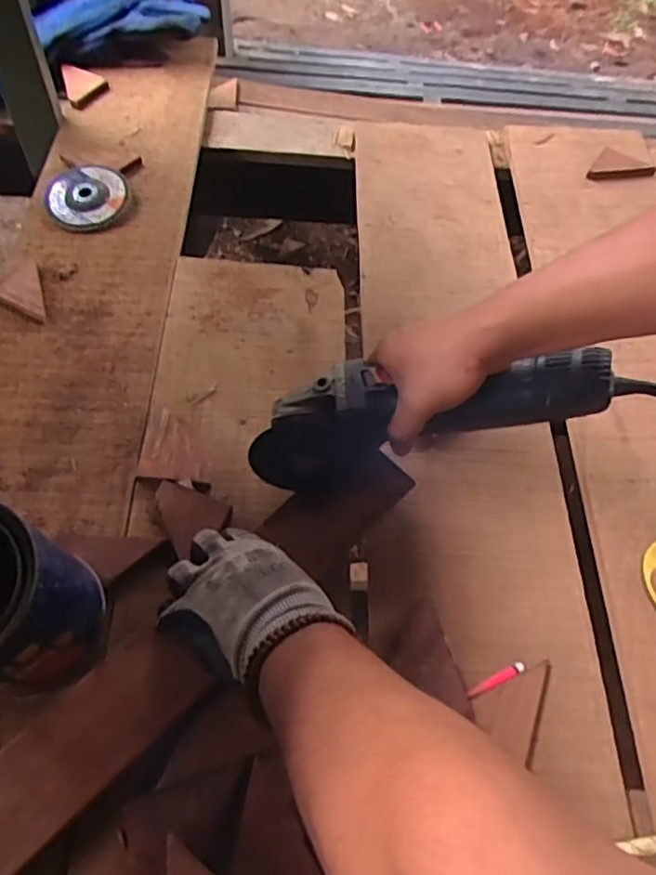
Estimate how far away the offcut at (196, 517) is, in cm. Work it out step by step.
Endpoints: (180, 483), (180, 560)
Physical size ≈ 6.4 cm
Size in the image = 560 − 483 = 77 px
Focal length ≈ 620 px
Distance from the camera = focal length × physical size ÷ size in the image = 620 × 6.4 ÷ 77 = 51.5 cm
